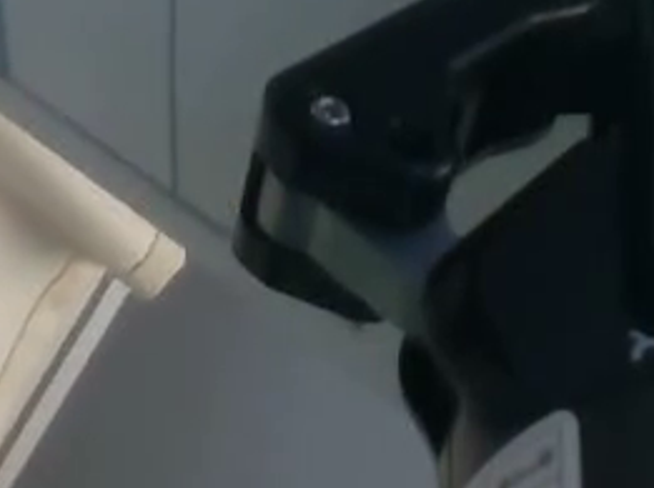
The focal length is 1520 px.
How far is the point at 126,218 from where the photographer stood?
2.145 ft

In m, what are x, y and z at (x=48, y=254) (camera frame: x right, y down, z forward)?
(-0.120, 0.004, 0.680)

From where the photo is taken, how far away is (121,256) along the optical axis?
26.36 inches

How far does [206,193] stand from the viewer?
1.389ft

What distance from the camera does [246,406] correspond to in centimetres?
140.3

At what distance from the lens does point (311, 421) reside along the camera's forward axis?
136.4 centimetres

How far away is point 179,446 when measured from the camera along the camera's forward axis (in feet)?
4.70

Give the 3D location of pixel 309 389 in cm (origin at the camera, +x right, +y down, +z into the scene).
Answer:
(-1.5, 12.9, 137.2)

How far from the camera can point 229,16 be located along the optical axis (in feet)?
1.22

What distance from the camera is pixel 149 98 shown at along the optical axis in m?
0.42

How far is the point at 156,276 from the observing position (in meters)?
0.68
